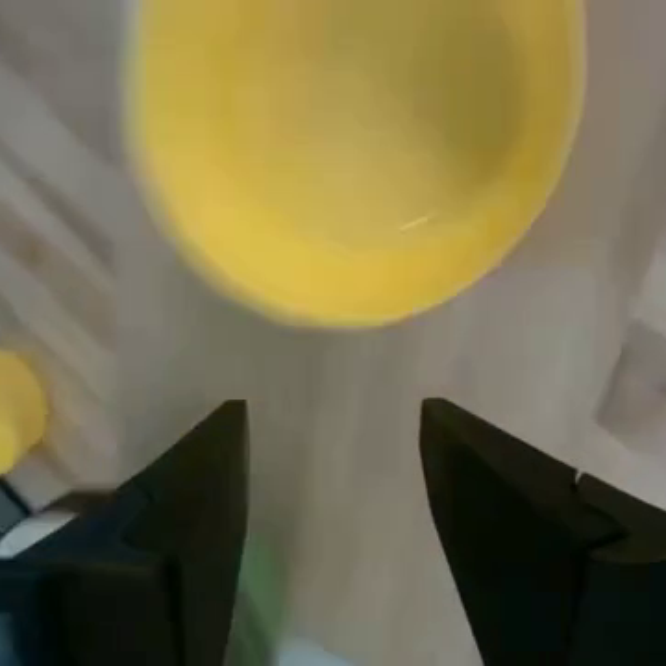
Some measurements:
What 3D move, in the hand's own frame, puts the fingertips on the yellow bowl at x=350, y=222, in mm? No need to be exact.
right by 6 mm, then up by 23 mm, then forward by 80 mm
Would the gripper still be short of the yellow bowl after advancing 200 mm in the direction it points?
no
